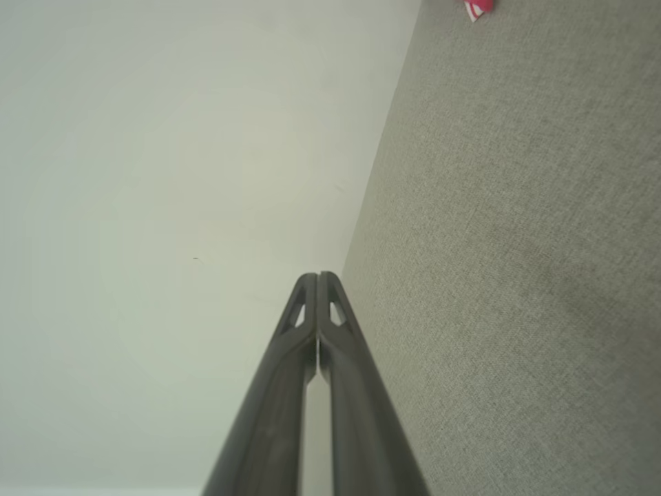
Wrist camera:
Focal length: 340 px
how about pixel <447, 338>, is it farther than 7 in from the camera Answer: Yes
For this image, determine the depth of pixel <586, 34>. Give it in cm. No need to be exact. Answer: ~16 cm
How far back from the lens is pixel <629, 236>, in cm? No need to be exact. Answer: ~12 cm
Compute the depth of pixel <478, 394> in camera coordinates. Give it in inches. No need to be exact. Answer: ~7 in
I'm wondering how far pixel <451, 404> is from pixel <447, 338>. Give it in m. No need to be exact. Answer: ~0.04 m
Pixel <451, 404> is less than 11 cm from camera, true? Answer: No
